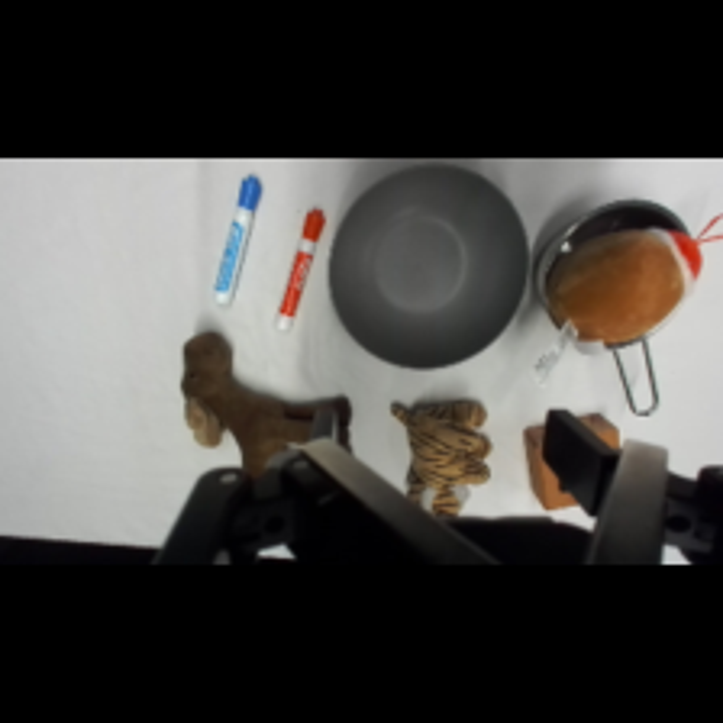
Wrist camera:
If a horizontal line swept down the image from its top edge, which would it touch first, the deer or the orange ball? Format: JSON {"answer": "the orange ball"}
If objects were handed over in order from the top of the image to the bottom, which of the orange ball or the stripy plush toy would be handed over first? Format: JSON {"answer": "the orange ball"}
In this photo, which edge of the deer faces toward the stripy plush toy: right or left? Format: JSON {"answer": "right"}
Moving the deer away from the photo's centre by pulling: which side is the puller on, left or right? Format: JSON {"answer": "left"}
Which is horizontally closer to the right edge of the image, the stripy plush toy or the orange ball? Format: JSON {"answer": "the orange ball"}
